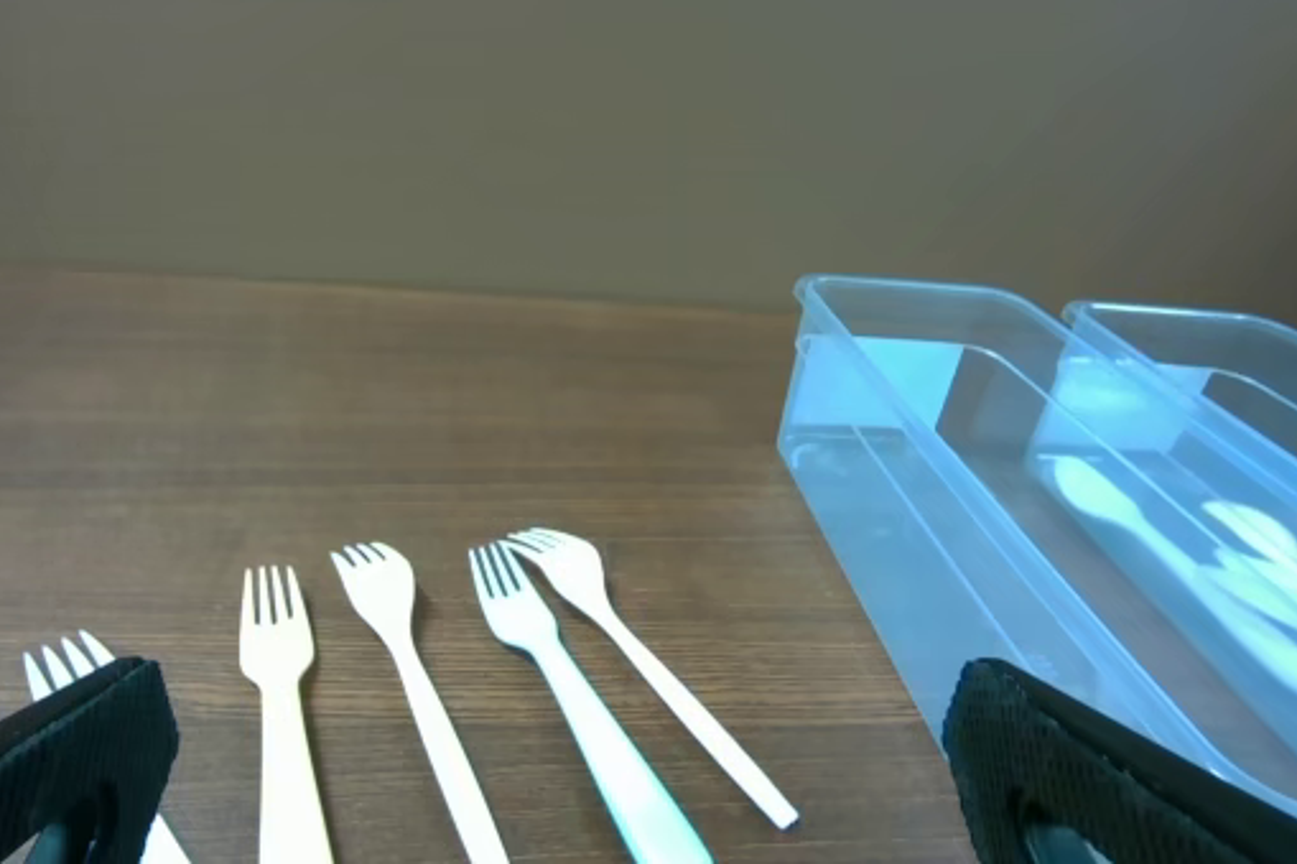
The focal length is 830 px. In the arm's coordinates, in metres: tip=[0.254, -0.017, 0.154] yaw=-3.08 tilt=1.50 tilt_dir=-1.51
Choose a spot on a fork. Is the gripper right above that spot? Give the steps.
Fork: pixel (648, 821)
Where the gripper would land: below the picture
Error right in the picture ≈ 0.044 m
Error up in the picture ≈ 0.094 m
Picture right, in the arm's axes = (cos(yaw), sin(yaw)) = (cos(-3.08), sin(-3.08)) = (-0.998, -0.062)
Picture up, in the arm's axes = (-sin(yaw), cos(yaw)) = (0.062, -0.998)
Move = error right × picture right + error up × picture up = 0.044 × (-0.998, -0.062) + 0.094 × (0.062, -0.998) = (-0.038, -0.097) m
Goal = tip + move = (0.254, -0.017) + (-0.038, -0.097) = (0.216, -0.114) m
Length of the move = √((-0.038)² + (-0.097)²) = 0.104 m
Lined up (within 0.02 m)? 0.104 ≥ 0.02, so no
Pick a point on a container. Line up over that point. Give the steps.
Container: pixel (1043, 516)
Where the gripper would land: below the picture
Error right in the picture ≈ 0.278 m
Error up in the picture ≈ 0.293 m
Picture right, in the arm's axes = (cos(yaw), sin(yaw)) = (cos(-3.08), sin(-3.08)) = (-0.998, -0.062)
Picture up, in the arm's axes = (-sin(yaw), cos(yaw)) = (0.062, -0.998)
Move = error right × picture right + error up × picture up = 0.278 × (-0.998, -0.062) + 0.293 × (0.062, -0.998) = (-0.259, -0.310) m
Goal = tip + move = (0.254, -0.017) + (-0.259, -0.310) = (-0.005, -0.327) m
Length of the move = √((-0.259)² + (-0.310)²) = 0.404 m
Lined up before the move (within 0.02 m)? 0.404 ≥ 0.02, so no
